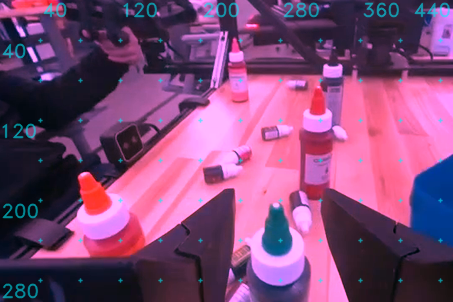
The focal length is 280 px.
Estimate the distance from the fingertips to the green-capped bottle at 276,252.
Estimated at 3.6cm.

